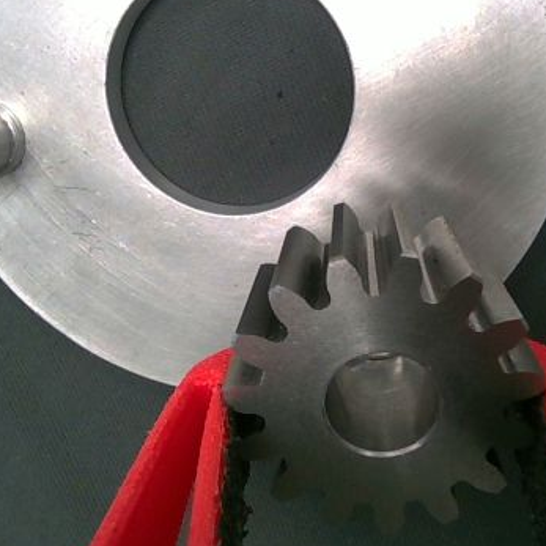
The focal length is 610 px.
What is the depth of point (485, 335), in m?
0.08
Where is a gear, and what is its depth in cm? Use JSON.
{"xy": [384, 383], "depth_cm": 8.6}
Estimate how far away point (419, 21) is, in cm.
11.3
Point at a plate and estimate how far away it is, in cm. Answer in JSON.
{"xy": [51, 19], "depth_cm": 11.9}
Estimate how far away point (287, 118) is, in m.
0.13
